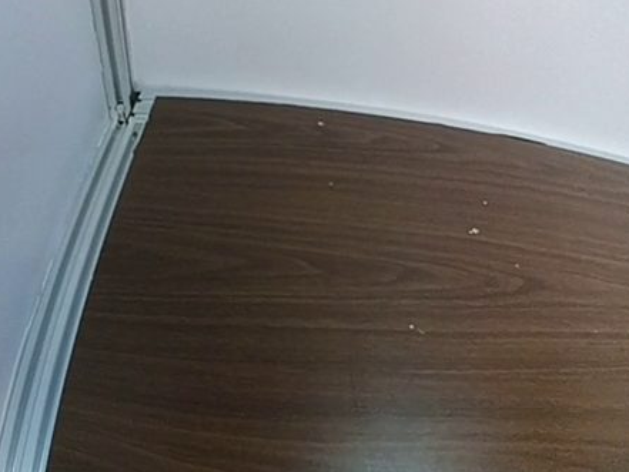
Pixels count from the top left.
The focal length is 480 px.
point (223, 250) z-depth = 418 mm.
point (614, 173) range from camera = 591 mm.
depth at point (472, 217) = 487 mm.
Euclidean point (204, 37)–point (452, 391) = 459 mm.
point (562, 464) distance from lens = 330 mm.
